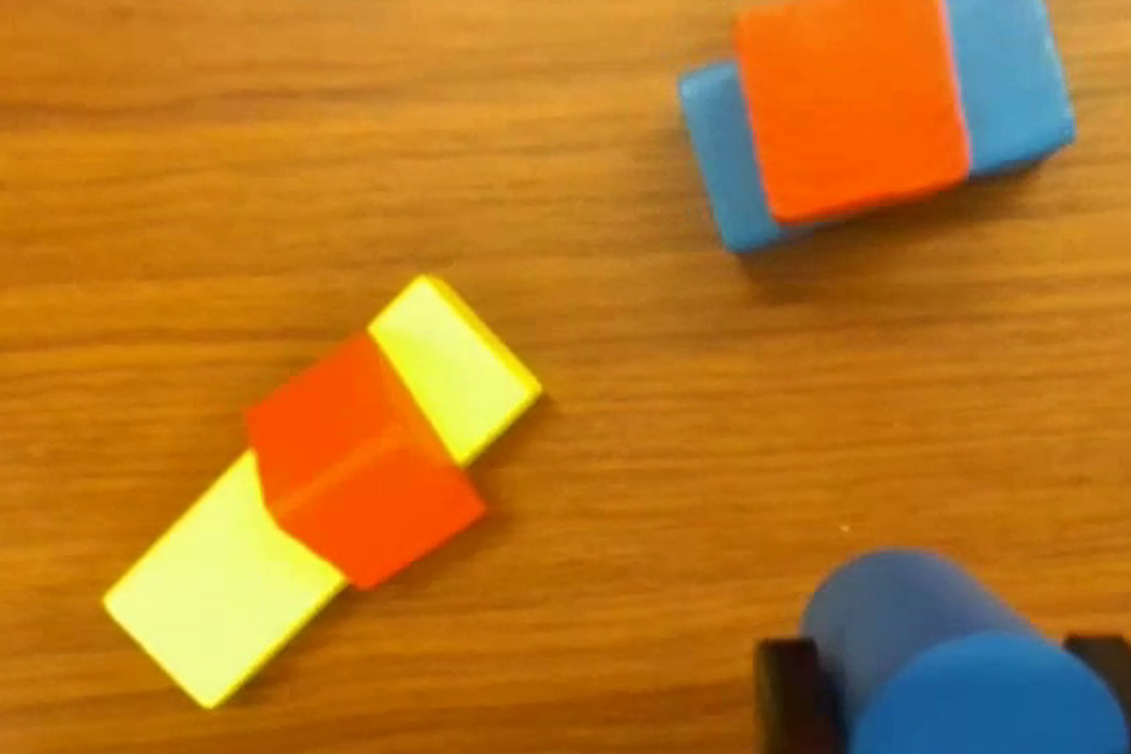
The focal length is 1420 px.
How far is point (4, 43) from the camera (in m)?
0.272
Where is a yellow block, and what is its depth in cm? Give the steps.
Position in the image: (228, 583)
Endpoints: (174, 527), (286, 642)
Size in pixels = √((286 - 174)² + (642 - 527)²) = 161 px
Real size ≈ 3.1 cm
Depth = focal length × real size / size in pixels = 1420 × 3.1 / 161 = 27.3 cm
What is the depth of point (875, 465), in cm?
27.8
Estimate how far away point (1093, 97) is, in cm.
26.0
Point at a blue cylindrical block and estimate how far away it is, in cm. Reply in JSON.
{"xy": [993, 743], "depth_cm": 14.1}
